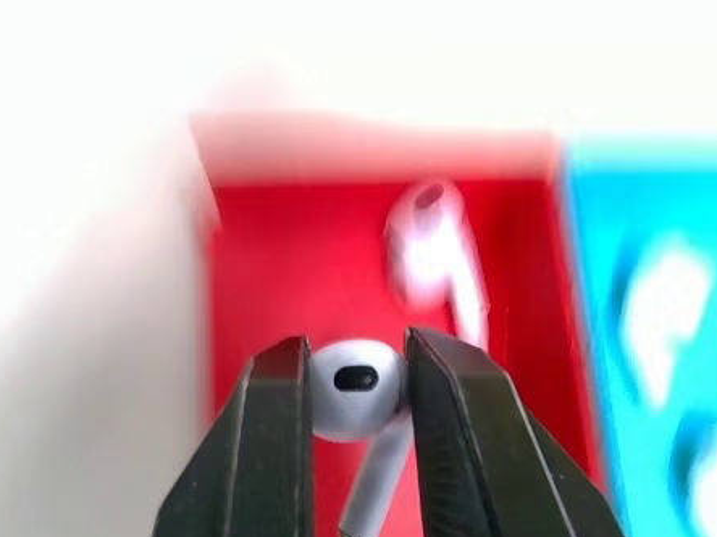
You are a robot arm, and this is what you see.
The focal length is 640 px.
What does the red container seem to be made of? It seems to be made of plastic.
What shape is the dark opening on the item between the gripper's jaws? It is a small oval.
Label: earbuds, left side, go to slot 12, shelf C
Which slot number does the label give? Slot 12
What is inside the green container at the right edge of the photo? The container at the right edge is blue, not green, and it holds blurry white items.
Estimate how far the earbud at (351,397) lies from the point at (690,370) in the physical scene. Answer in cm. 12.1 centimetres.
